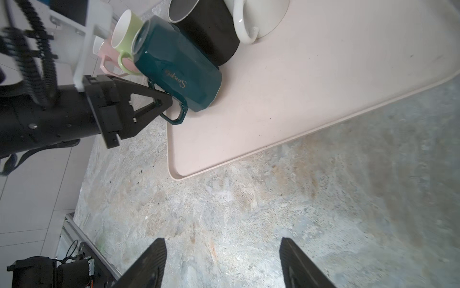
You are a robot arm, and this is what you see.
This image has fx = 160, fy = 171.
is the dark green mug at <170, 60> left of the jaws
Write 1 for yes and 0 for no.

1

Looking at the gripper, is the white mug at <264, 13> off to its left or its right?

right

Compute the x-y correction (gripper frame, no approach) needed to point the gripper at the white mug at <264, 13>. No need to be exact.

6 cm right, 15 cm up

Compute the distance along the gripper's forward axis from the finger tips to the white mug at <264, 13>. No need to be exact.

23 cm

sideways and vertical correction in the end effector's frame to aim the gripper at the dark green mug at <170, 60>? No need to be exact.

7 cm left, 10 cm up

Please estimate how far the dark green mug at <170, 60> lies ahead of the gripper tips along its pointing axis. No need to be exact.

18 cm

